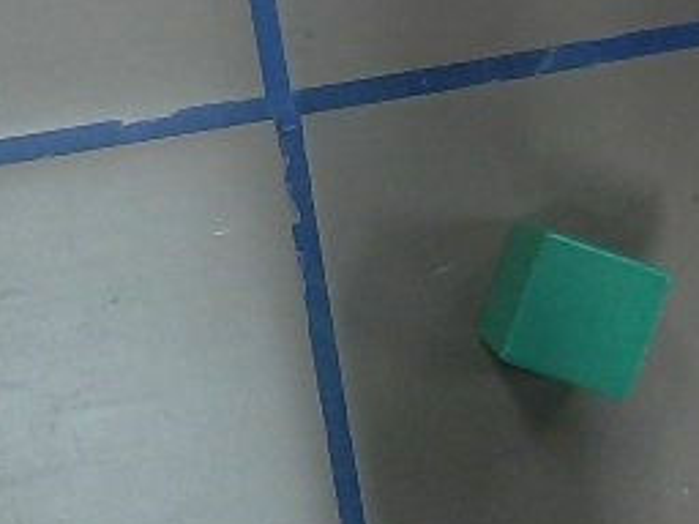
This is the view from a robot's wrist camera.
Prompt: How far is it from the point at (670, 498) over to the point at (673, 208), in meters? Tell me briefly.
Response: Straight-line distance, the point at (670, 498) to the point at (673, 208): 0.116 meters.

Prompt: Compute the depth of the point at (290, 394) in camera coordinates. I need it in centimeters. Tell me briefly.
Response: The camera is separated from the point at (290, 394) by 50.2 centimeters.

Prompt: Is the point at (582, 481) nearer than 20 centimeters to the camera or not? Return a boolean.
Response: false

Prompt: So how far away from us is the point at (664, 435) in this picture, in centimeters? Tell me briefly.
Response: The point at (664, 435) lies at roughly 51.7 centimeters from the camera.

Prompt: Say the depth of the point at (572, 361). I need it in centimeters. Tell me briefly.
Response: Relative to the camera, the point at (572, 361) sits at a depth of 45.8 centimeters.

